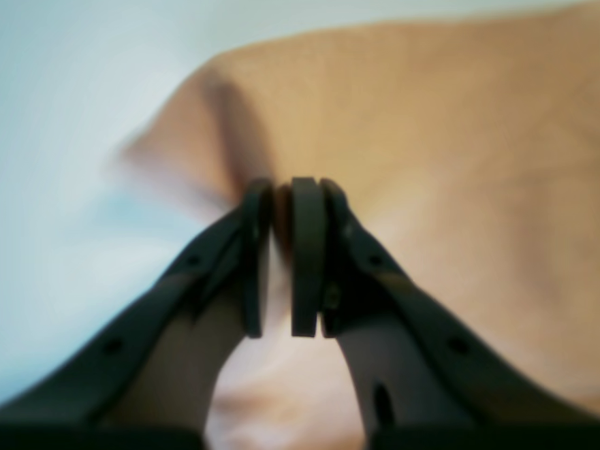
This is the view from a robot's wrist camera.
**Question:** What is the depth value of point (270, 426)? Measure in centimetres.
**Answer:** around 16.3 centimetres

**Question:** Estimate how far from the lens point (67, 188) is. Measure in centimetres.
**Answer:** around 19.4 centimetres

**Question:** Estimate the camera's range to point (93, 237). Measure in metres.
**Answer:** around 0.186 metres

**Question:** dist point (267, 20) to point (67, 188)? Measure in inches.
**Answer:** around 5.5 inches

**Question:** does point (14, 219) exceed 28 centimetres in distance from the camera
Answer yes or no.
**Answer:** no

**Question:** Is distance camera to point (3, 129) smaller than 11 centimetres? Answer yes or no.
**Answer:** no

